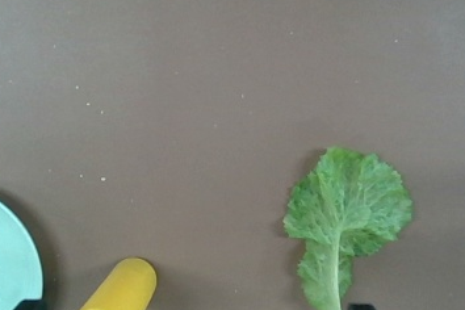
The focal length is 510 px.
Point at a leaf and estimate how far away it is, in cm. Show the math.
Pixel: (346, 223)
Edge pixels: (300, 285), (379, 159)
Size in pixels = √((379 − 300)² + (285 − 159)²) = 149 px
Physical size ≈ 14.7 cm
Distance = focal length × physical size / size in pixels = 510 × 14.7 / 149 = 50.3 cm
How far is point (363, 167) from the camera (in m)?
0.50
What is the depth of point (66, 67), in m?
0.51
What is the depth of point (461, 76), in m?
0.50
